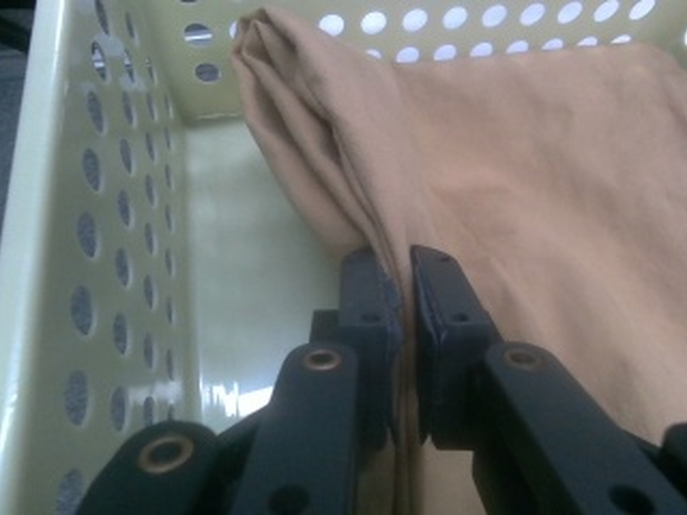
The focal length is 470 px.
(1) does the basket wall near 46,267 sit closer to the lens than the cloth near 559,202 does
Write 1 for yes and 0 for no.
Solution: 1
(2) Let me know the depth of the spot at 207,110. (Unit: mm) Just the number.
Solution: 176
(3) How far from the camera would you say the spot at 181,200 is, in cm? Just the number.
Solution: 15.8
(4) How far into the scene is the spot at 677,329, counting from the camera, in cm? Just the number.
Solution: 11.7
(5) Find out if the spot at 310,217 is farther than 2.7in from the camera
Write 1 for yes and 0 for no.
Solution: 1
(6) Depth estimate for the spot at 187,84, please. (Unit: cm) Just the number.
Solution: 16.5
